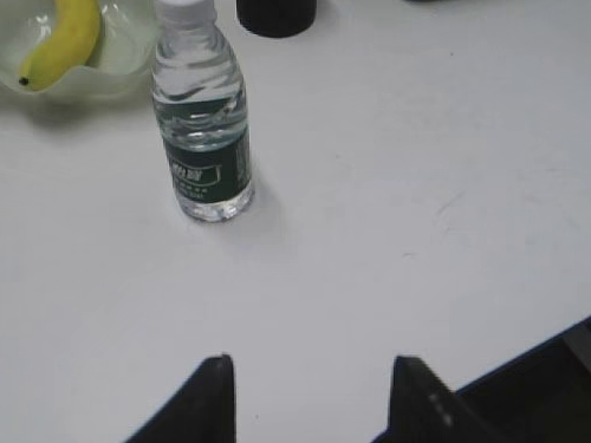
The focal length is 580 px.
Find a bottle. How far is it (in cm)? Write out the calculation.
Location: (199, 86)
Opposite edges: (154, 103), (245, 96)
Apparent size = √((245 − 154)² + (103 − 96)²) = 91 px
Actual size ≈ 5.5 cm
Distance from the camera = focal length × actual size ÷ apparent size = 580 × 5.5 ÷ 91 = 35.1 cm
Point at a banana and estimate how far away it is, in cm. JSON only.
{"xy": [73, 39], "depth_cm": 50.0}
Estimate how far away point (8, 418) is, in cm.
35.1
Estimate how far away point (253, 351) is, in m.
0.379
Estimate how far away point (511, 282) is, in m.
0.414
